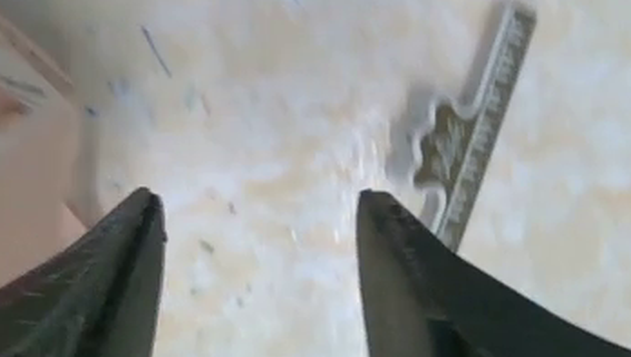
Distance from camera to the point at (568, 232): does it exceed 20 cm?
Yes.
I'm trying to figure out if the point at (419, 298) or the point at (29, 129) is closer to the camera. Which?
The point at (419, 298).
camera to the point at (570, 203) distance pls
38.4 cm.
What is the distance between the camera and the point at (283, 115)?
35.6 cm.
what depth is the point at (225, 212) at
35.8 cm.
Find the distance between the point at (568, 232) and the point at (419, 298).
31.3 cm.
